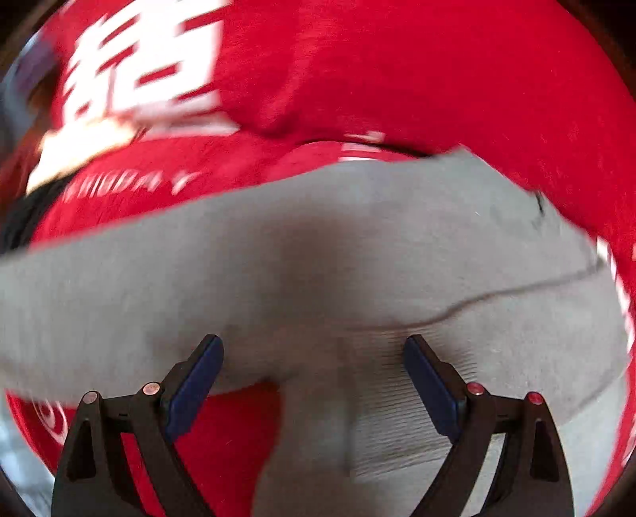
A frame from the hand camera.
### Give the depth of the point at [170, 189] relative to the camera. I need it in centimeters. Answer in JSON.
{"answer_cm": 21.5}

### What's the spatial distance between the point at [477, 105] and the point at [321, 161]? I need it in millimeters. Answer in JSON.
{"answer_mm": 170}

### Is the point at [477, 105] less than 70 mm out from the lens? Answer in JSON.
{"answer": false}

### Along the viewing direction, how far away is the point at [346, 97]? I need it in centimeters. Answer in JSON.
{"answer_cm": 18.2}

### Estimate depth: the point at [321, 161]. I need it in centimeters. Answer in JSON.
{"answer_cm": 24.0}

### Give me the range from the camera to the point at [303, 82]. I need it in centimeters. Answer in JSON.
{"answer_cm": 18.0}

